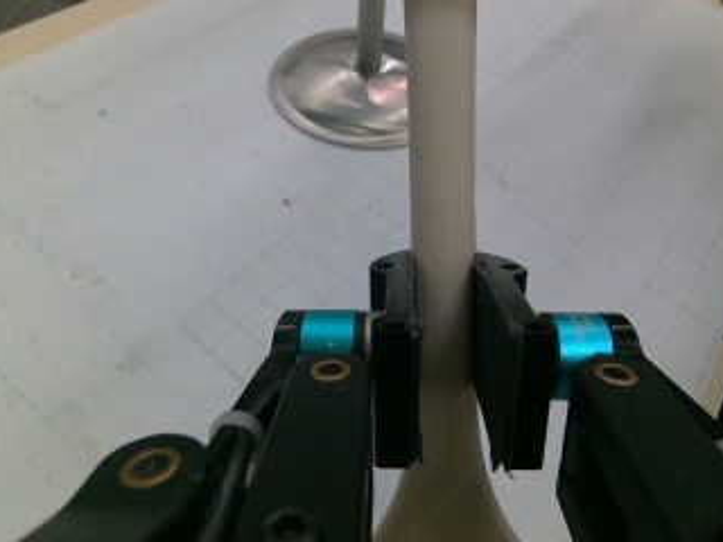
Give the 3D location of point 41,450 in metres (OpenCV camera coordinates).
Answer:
(-0.143, 0.081, 0.229)

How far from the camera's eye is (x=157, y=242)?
0.295 metres

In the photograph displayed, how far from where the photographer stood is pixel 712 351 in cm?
26.6

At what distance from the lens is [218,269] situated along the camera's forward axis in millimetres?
285

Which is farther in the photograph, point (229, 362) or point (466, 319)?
point (229, 362)

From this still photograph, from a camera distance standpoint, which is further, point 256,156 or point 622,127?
point 622,127

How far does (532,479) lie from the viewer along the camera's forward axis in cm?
22.6

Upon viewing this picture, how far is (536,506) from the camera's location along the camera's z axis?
219 millimetres

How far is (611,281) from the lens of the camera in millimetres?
290

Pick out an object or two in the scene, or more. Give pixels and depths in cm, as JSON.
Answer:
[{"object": "spoon handle", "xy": [441, 170], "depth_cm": 9.0}]

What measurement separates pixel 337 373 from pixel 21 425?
0.757 ft

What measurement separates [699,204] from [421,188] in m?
0.332

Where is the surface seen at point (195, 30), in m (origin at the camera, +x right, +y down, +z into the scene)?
(-0.137, -0.200, 0.416)

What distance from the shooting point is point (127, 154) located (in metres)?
0.334

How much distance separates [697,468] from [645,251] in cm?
29.6

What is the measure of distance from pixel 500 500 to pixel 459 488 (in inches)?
5.71

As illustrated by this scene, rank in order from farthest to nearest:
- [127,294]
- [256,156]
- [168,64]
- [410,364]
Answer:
1. [168,64]
2. [256,156]
3. [127,294]
4. [410,364]

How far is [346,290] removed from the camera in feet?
0.919
